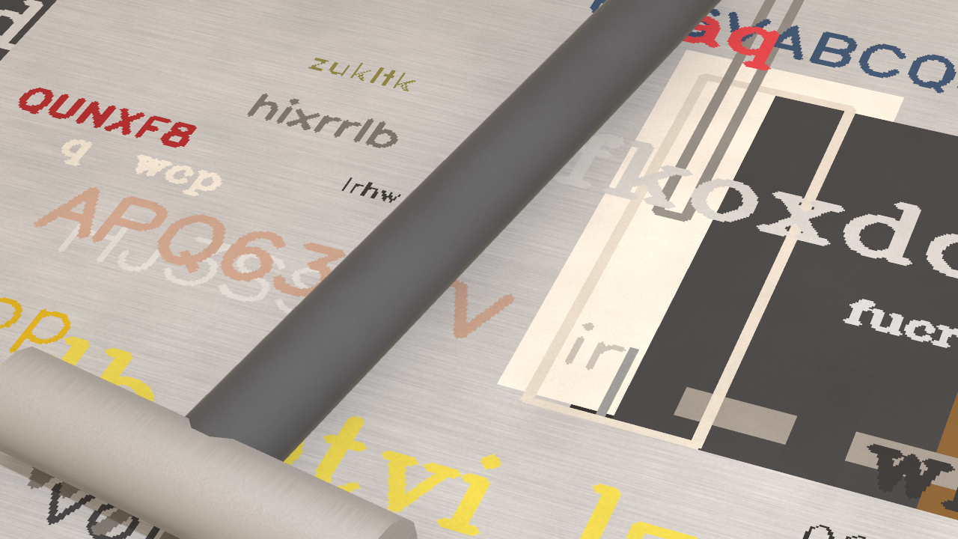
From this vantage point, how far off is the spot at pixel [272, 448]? 557 mm
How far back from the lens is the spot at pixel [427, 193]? 614 mm
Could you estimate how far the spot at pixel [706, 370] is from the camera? 599 mm
